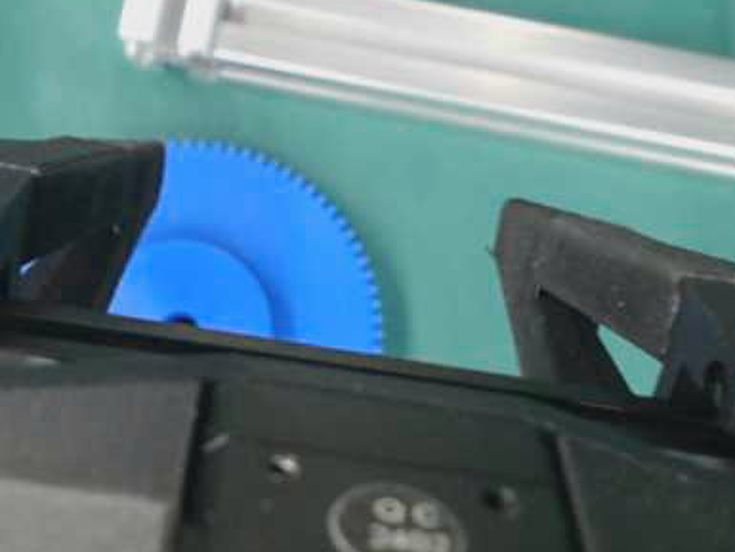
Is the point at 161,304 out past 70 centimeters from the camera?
no
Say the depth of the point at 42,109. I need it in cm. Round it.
40 centimeters
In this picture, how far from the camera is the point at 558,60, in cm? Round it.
36 centimeters
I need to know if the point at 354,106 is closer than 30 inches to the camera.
yes
